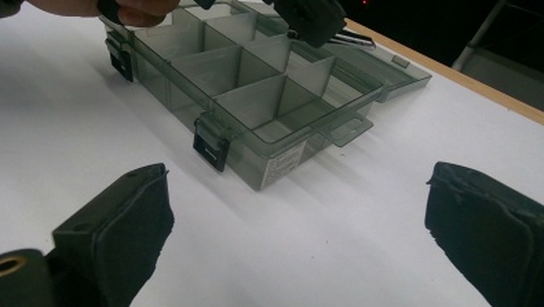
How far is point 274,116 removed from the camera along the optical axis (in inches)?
9.32

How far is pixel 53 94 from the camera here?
215 mm

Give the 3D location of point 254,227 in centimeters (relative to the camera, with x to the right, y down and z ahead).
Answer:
(-1.0, 4.2, 16.8)

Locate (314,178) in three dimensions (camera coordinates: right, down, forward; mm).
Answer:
(29, 17, 204)

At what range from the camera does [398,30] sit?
1603 millimetres

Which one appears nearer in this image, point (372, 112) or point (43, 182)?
point (43, 182)

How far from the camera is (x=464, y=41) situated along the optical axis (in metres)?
1.42

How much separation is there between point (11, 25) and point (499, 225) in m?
0.37

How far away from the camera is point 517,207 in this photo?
6.1cm

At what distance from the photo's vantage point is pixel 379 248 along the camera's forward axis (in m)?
0.17

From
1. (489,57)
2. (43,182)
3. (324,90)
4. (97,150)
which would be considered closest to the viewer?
(43,182)

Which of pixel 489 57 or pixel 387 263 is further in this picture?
pixel 489 57

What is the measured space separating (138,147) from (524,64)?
188.4cm

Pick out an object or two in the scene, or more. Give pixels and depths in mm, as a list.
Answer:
- black latches (210, 146): 182 mm

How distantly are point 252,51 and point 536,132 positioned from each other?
0.31 metres

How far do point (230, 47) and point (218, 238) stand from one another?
5.64 inches

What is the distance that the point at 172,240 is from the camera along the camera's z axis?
154 millimetres

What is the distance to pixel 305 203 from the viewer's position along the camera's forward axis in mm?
187
